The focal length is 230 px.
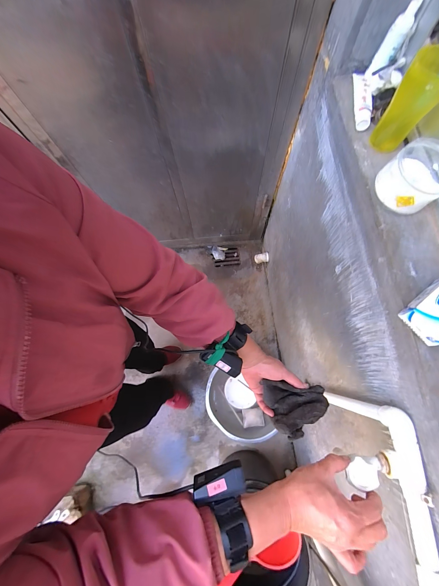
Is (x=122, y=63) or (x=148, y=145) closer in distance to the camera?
(x=122, y=63)

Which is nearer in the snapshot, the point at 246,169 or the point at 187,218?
the point at 246,169

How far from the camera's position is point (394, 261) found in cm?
40.6

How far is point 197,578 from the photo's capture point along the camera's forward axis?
244 mm

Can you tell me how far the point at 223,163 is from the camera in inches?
36.40

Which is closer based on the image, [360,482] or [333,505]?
[333,505]

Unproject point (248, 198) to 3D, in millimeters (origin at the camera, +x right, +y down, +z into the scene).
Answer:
(136, -447, 1097)

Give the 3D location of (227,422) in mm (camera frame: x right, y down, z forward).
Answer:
(41, 661, 1171)

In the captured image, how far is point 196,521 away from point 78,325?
276 mm

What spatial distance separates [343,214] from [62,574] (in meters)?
0.70

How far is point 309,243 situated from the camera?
2.538ft

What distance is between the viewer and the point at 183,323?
388 mm

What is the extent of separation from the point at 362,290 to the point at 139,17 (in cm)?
79.0

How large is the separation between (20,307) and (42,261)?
4.2cm

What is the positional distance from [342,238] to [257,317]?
0.86 m

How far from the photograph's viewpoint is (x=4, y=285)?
0.16 meters

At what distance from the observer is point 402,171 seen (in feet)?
1.37

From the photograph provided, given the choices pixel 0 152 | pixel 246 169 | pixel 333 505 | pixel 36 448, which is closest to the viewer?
pixel 0 152

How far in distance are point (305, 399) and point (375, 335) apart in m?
0.19

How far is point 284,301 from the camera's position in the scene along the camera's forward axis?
113.8 cm

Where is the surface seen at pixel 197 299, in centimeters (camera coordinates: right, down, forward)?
(-3.5, 1.1, 36.7)

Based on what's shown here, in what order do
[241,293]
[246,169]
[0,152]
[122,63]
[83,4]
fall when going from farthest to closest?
[241,293] → [246,169] → [122,63] → [83,4] → [0,152]

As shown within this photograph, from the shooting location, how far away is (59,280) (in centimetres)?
19.9
